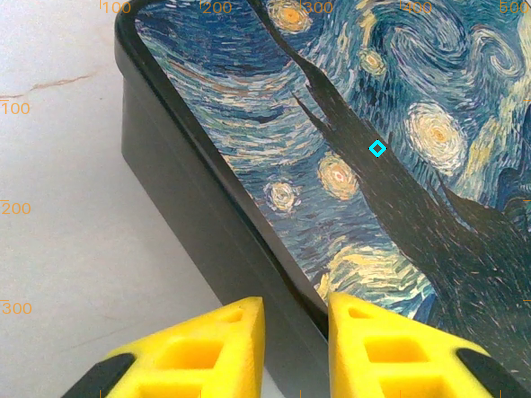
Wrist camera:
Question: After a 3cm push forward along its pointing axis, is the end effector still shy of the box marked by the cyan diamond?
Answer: yes

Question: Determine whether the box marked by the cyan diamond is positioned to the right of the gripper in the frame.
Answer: yes

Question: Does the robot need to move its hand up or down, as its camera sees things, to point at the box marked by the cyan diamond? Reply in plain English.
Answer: I'd say up.

